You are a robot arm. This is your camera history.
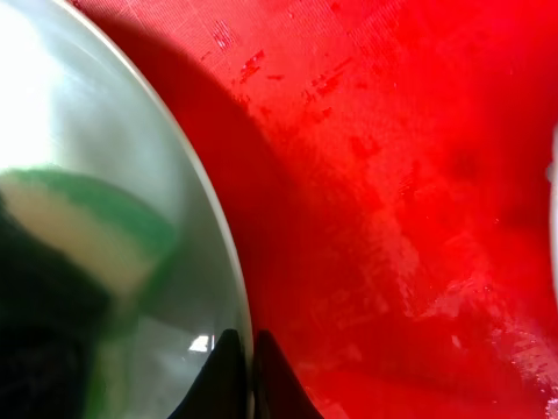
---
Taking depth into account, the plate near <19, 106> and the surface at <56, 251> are 4.0 cm apart.
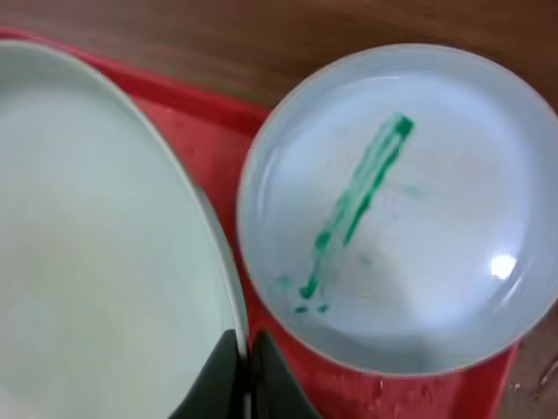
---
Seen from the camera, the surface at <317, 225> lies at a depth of 23.8 cm.
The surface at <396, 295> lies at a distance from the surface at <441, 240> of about 4.3 cm.
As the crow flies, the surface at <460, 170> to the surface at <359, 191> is 6.0 cm.
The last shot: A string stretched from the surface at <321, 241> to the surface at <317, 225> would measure 1.0 cm.
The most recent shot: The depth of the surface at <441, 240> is 23.8 cm.
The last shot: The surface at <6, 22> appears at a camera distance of 24.7 cm.
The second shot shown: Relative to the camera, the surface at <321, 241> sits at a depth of 23.9 cm.
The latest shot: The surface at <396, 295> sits 24.2 cm from the camera.
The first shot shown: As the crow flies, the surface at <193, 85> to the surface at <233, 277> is 4.8 cm.
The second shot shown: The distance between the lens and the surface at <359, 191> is 23.6 cm.
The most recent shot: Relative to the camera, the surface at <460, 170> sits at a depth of 23.3 cm.
